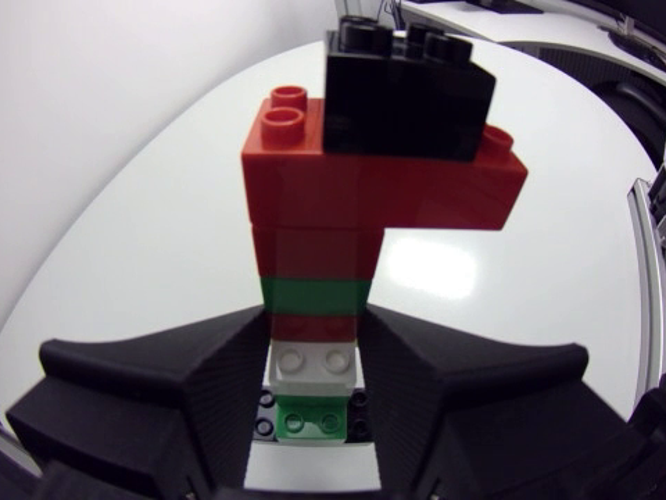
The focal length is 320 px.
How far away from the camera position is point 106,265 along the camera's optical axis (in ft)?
1.232

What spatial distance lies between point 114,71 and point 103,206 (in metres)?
0.271

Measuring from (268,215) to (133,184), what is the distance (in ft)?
1.805

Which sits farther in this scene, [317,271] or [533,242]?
[533,242]

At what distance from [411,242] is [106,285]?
1.323 feet

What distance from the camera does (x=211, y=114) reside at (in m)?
0.574

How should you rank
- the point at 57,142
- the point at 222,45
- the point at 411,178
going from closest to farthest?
the point at 411,178 → the point at 57,142 → the point at 222,45

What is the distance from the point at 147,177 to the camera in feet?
1.583

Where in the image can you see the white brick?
[312,364]

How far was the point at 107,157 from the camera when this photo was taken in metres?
0.498

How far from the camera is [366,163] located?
5.7cm

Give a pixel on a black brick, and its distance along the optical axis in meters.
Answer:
(411, 90), 0.047 meters

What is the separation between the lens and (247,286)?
1.068ft

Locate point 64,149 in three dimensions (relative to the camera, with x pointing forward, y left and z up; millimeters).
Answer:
(401, 494, 176)

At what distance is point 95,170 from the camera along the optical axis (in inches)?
18.88

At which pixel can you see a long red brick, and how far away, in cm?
(383, 174), 5.8 cm

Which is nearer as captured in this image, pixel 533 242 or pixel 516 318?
pixel 516 318

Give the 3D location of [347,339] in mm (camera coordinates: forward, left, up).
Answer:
(108, -5, -32)

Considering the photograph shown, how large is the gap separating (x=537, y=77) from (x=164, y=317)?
80.8 centimetres

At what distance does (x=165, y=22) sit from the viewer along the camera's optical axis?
47.7 centimetres

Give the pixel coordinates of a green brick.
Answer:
(312, 418)
